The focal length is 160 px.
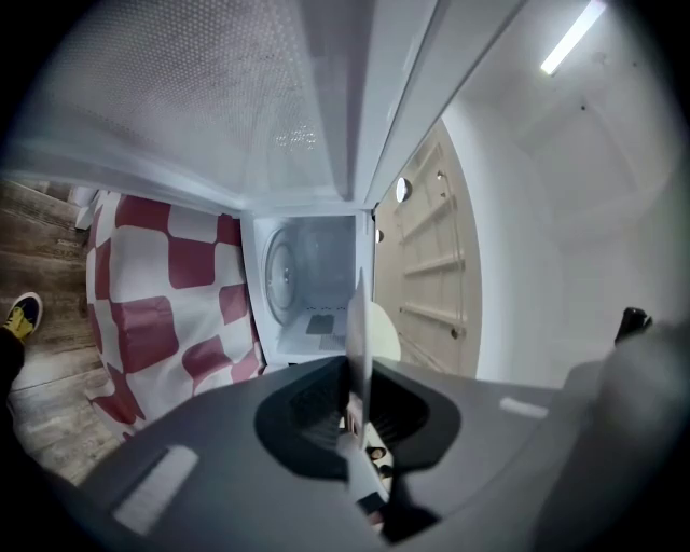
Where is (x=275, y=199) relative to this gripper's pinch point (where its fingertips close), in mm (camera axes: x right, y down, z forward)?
(-109, -159, 95)

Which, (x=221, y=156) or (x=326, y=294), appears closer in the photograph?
(x=221, y=156)

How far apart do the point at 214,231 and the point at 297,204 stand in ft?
0.46

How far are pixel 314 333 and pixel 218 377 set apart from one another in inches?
9.74

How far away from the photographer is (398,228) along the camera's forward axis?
5.55 m

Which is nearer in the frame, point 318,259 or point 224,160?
point 224,160

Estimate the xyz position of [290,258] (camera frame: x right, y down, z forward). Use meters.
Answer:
(-0.163, -0.049, 0.449)

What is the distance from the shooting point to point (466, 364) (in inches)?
52.86

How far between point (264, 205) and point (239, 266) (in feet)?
0.46

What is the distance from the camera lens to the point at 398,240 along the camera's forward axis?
18.505 ft

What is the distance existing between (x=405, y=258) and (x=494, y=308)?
14.774ft

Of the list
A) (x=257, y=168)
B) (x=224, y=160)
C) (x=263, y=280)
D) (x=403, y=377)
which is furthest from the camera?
(x=263, y=280)

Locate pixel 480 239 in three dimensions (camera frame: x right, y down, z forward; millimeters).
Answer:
(1237, -332, 1252)

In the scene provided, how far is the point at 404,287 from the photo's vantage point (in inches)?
226.49

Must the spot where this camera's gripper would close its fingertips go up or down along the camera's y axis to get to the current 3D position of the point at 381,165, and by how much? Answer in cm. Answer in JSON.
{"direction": "up", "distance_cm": 14.3}

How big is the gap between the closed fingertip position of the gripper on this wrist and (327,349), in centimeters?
27.0

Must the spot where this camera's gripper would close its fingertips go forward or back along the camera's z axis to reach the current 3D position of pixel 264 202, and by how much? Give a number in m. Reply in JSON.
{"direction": "forward", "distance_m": 0.097}

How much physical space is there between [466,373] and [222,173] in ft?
6.98

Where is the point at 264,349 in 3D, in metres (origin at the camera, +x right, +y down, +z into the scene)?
(-0.186, 0.168, 0.323)

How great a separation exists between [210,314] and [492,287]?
1.88 metres

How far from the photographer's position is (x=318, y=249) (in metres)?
0.53

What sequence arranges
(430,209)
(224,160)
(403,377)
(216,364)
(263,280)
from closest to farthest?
(403,377), (224,160), (216,364), (263,280), (430,209)

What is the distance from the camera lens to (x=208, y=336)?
0.625 feet

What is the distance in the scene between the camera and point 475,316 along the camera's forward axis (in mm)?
1292

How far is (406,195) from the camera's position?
2951 mm

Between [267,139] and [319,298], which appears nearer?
[267,139]

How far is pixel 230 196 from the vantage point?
0.17m
